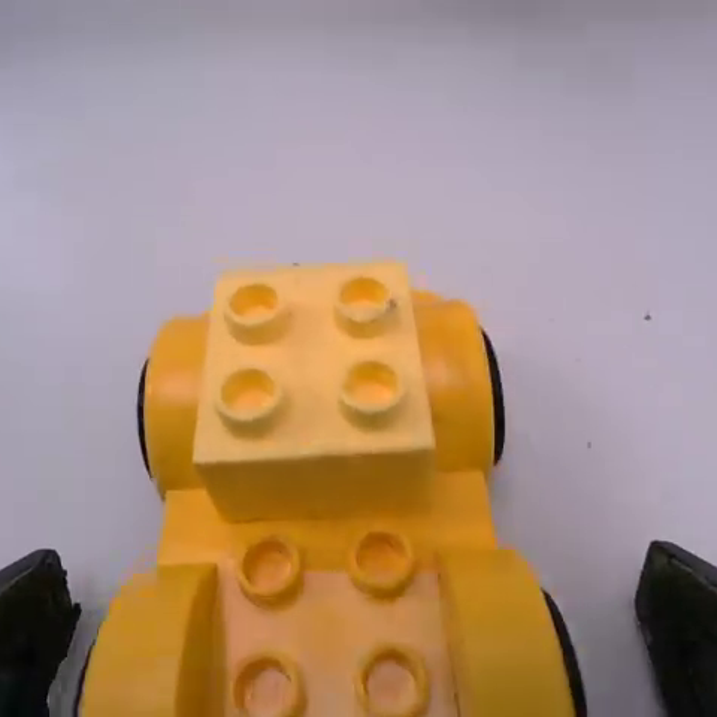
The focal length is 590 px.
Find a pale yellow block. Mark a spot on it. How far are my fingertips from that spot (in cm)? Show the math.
Where the fingertips would meet: at (354, 580), depth ≈ 9.5 cm
Pale yellow block: at (157, 657), depth ≈ 7.0 cm
Ahead = object depth − fingertip depth = 7.0 − 9.5 = -2.5 cm
Right of the fingertips ≈ -2.4 cm
Down from the fingertips ≈ 0.0 cm
Straight-line distance = √(ahead² + right² + down²) = √((-2.5)² + (-2.4)² + 0.0²) = 3.5 cm
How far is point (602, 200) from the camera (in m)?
0.167
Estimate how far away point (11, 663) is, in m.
0.082
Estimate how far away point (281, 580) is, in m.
0.084
